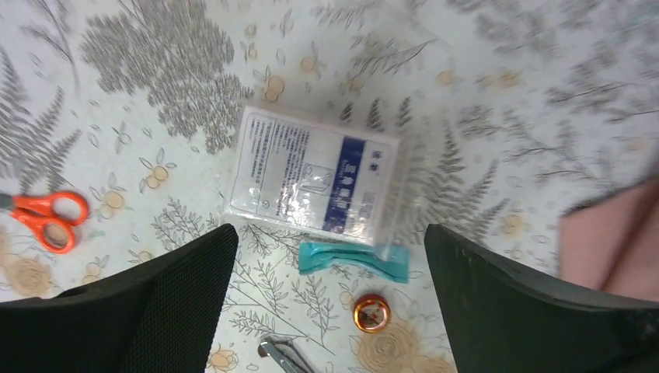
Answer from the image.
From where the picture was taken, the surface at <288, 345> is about 23.5 cm away.
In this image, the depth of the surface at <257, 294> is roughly 23.2 cm.
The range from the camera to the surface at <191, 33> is 21.0 cm.
